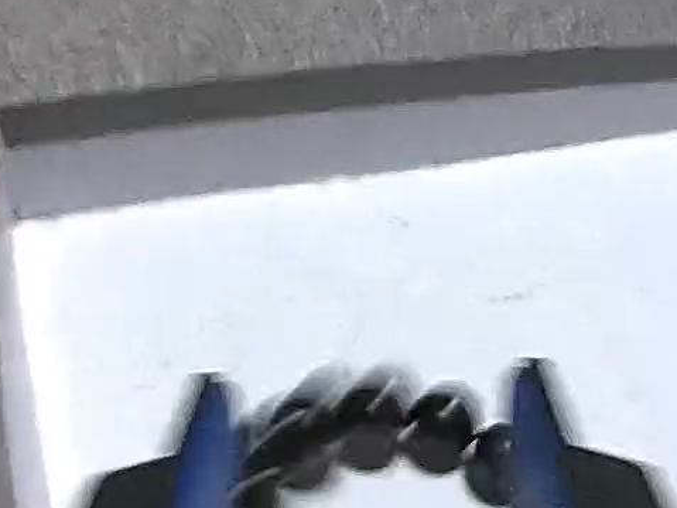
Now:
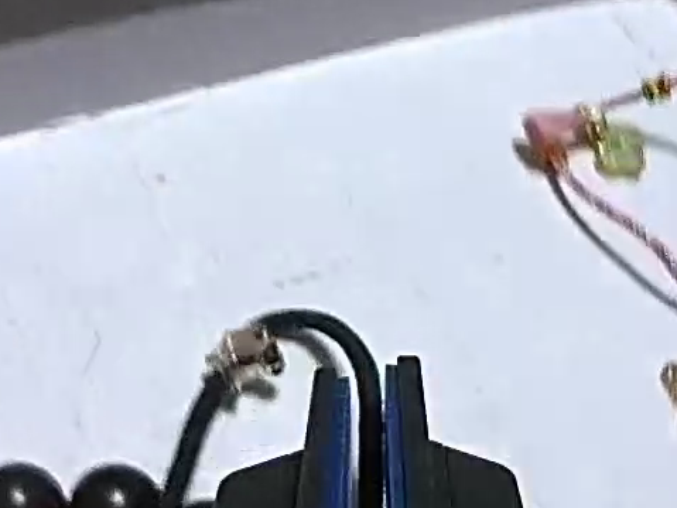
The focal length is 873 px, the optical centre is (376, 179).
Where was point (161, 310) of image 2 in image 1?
[406, 306]
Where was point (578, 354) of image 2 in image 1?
out of view
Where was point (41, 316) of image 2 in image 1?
[317, 302]
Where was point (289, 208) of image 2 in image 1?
[497, 249]
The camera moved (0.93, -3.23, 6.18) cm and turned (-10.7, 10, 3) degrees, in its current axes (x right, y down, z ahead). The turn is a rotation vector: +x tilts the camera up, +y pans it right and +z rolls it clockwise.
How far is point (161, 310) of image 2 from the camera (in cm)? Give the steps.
Match in image 1: (406, 306)
Lens distortion: small
Without the rotation = (406, 306) rotated by (10.7, -10, -3) degrees = (255, 144)
Disparity in y = 144 - 310 = -166 px
Pixels from centre = 144 - 179 = -35 px
Depth = (focal length * move down - pixels from centre * move ahead) / disparity = (873 * (-3.23) - (-35) * 6.18) / (-166) = (-2819.79 - (-216.3)) / (-166) = -2603.49 / (-166) = 15.7 cm
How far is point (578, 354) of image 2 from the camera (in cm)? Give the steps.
Match in image 1: out of view, so can't triangulate
Depth: about 17.0 cm
